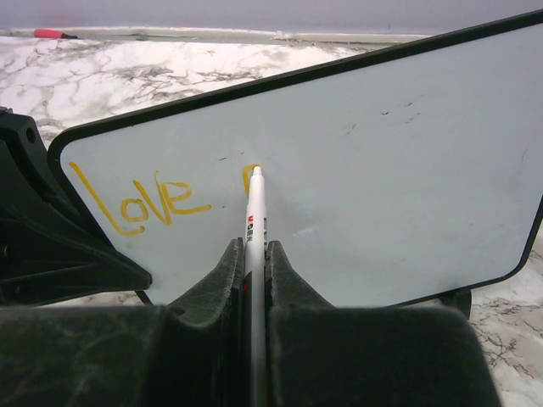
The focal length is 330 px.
Measured from the camera, the spot at pixel <433, 219> is 21.9 cm away.
The estimated depth of the spot at pixel <296, 298> from the camera is 8.6 cm.
The spot at pixel <158, 222> is at a depth of 19.4 cm.
The spot at pixel <59, 80> is more remote from the camera than the spot at pixel <103, 315> by 49.5 cm.
